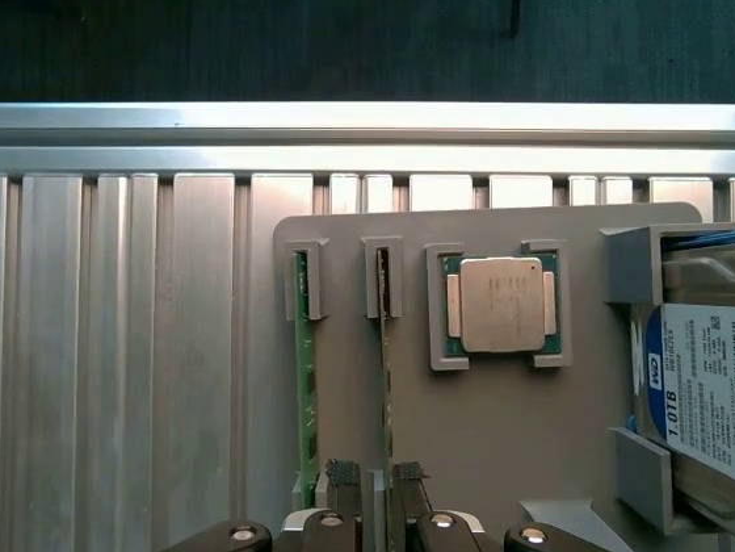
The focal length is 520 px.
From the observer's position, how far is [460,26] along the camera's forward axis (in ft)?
3.725

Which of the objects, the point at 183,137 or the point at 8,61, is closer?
the point at 183,137

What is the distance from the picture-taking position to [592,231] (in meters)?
0.254

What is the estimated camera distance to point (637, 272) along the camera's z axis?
0.226m

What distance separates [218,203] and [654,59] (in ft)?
3.979

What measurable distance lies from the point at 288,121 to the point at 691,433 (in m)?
0.225

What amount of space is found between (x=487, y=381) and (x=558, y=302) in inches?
1.96

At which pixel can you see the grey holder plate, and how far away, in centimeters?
[484, 440], 24.9 centimeters

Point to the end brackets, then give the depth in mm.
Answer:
(383, 263), 231 mm

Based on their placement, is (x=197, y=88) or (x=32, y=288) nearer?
(x=32, y=288)

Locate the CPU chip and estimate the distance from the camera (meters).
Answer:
[502,305], 0.237 meters

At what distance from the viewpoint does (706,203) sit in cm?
26.1

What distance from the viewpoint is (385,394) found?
22.8 centimetres

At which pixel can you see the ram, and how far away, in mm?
[387,375], 236 mm

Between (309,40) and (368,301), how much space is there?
1049 mm

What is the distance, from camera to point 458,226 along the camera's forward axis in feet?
0.831

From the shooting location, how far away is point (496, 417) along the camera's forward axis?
25.0 centimetres

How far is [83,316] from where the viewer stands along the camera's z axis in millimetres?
258

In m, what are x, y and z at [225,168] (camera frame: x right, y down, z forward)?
(-0.073, -0.055, 0.261)

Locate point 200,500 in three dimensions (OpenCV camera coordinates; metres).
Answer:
(-0.083, 0.112, 0.254)

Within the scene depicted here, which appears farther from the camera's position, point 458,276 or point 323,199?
point 323,199

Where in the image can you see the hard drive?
(721, 388)
